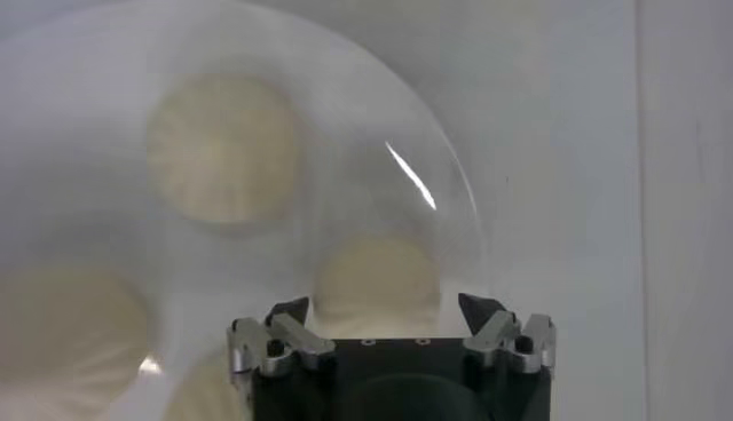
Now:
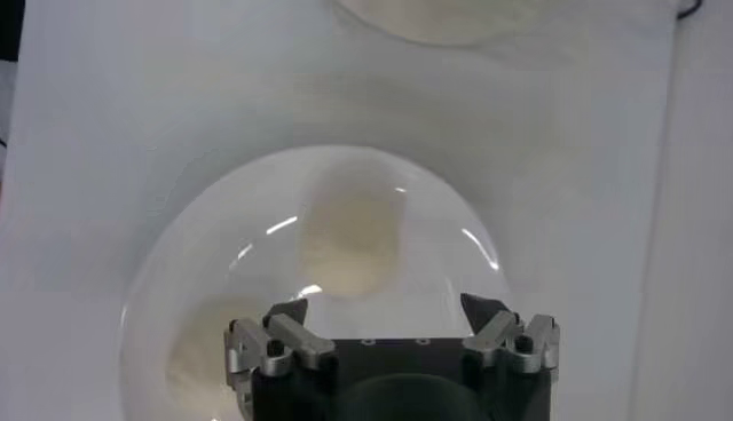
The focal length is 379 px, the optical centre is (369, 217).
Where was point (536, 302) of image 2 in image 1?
[510, 205]
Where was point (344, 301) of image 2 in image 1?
[238, 235]
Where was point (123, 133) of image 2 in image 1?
out of view
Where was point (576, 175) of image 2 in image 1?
[535, 35]
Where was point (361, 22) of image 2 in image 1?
out of view
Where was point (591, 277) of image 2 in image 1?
[574, 165]
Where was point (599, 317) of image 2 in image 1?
[592, 215]
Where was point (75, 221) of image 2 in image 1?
out of view
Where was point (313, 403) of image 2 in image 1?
on the gripper
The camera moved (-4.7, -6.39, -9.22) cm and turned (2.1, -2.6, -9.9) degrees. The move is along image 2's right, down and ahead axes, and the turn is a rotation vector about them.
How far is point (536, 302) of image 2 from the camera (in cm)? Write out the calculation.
Match in image 1: (510, 205)
Lens distortion: small
Corrected for the turn = (510, 205) rotated by (-2.1, 2.6, 9.9) degrees = (529, 245)
Disparity in y = 245 - 302 = -57 px
Pixels from centre = 245 - 217 = 28 px
Depth = (focal length * move down - pixels from centre * move ahead) / disparity = (379 * (-6.39) - 28 * (-9.22)) / (-57) = (-2421.81 - (-258.16)) / (-57) = -2163.65 / (-57) = 38.0 cm
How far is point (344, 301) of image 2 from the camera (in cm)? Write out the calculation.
Match in image 1: (238, 235)
Lens distortion: small
Corrected for the turn = (238, 235) rotated by (-2.1, 2.6, 9.9) degrees = (254, 227)
Disparity in x = 254 - 344 = -90 px
Pixels from centre = 254 - 369 = -115 px
Depth = (focal length * move right - pixels from centre * move ahead) / disparity = (379 * (-4.7) - (-115) * (-9.22)) / (-90) = (-1781.3 - 1060.3) / (-90) = -2841.6 / (-90) = 31.6 cm
